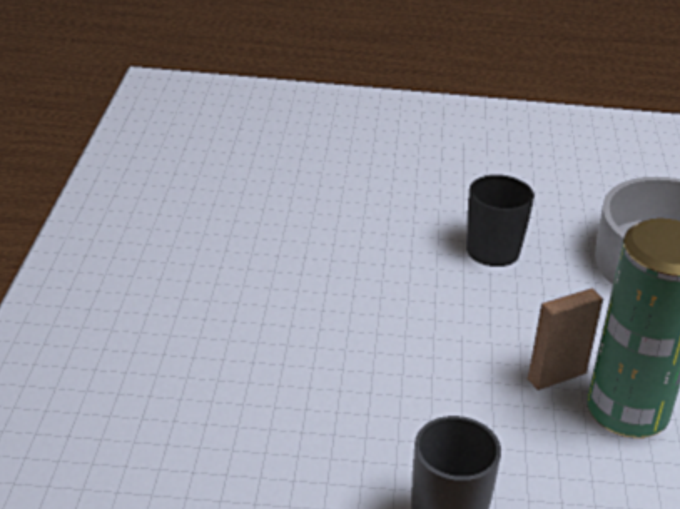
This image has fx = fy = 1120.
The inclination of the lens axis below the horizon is 37 degrees.
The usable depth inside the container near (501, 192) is 46 millimetres.
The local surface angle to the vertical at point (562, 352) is 0 degrees.
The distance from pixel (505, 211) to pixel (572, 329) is 123 millimetres.
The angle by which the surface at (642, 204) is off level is 88 degrees.
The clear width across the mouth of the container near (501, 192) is 42 millimetres.
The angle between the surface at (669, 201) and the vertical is 2 degrees.
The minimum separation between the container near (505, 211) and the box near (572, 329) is 106 millimetres.
